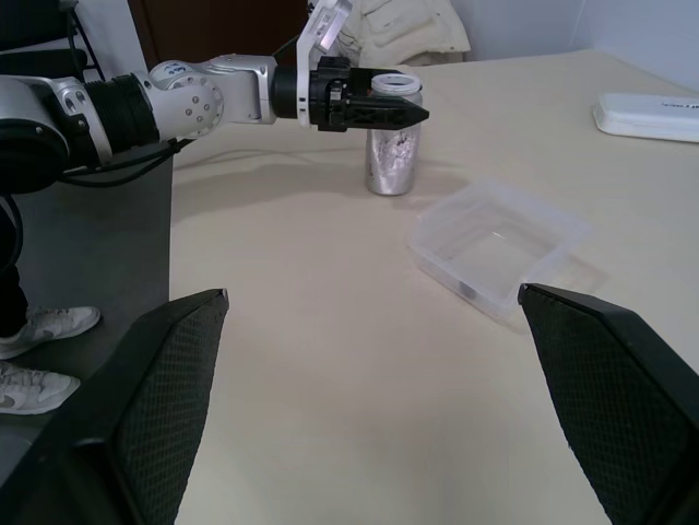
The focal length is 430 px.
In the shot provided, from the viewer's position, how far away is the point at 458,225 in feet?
1.366

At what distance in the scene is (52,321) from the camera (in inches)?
44.05

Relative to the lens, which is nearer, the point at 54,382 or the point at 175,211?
the point at 175,211

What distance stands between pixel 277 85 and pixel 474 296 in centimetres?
25.3

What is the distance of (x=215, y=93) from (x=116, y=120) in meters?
0.085

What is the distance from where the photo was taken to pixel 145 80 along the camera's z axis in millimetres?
353

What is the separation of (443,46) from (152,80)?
92.4 cm

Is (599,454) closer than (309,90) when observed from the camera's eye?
Yes

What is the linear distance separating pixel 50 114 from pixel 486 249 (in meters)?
0.368

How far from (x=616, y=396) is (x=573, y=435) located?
1.6cm

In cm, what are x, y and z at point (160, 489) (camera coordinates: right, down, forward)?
(-2.8, 3.5, 6.5)

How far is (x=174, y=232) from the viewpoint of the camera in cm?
43.2

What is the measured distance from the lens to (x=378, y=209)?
0.456m

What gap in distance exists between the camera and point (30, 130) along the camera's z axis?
0.957ft

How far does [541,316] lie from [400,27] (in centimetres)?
114.1

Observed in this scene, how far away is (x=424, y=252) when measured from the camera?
377 mm

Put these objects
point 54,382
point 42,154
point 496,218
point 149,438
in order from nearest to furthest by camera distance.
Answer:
point 149,438 → point 42,154 → point 496,218 → point 54,382

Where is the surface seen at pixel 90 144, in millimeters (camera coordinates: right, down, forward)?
(-197, -89, 334)

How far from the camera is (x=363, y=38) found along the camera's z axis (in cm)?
109.3

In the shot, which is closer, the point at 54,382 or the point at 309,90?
the point at 309,90

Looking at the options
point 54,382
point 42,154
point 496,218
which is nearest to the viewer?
point 42,154

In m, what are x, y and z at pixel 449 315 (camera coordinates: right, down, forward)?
(0.085, 0.045, 0.342)

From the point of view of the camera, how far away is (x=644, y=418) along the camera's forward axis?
0.062 m
